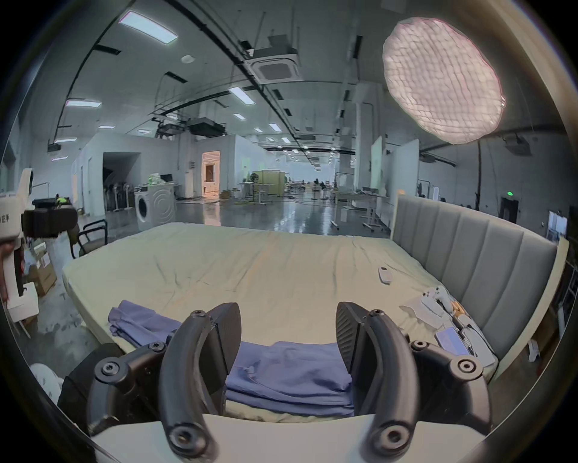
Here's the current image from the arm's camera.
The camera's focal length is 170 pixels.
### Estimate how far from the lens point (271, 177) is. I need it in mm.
7073 mm.

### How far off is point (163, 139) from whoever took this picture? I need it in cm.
547 cm.

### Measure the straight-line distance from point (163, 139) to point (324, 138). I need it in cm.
My estimate is 740 cm.

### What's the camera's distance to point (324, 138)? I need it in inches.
The depth is 283 in.

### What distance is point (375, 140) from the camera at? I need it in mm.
Close to 5103 mm.

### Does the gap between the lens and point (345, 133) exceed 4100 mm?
yes

